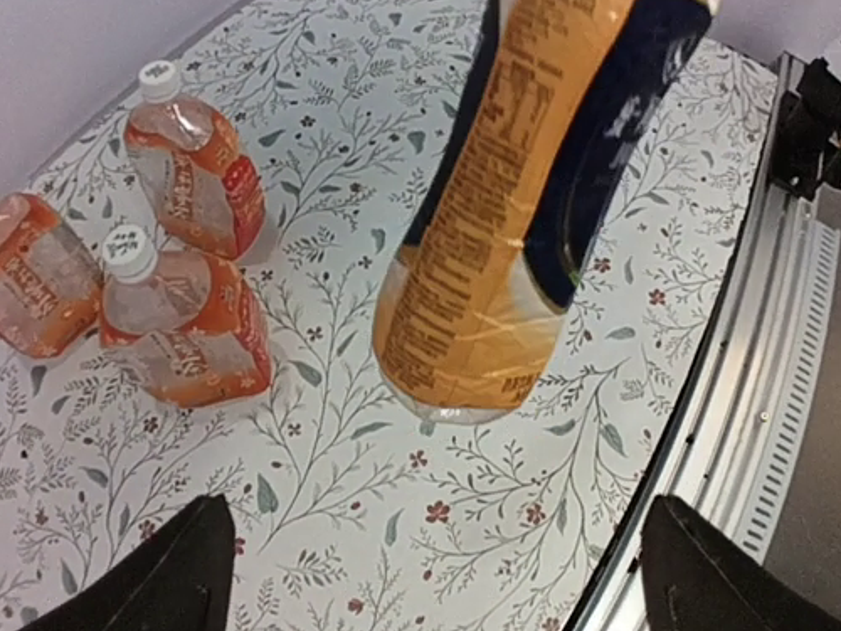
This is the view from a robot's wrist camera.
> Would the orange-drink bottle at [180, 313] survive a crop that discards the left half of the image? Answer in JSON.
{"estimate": "no"}
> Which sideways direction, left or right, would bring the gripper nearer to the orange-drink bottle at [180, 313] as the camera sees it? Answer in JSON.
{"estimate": "left"}
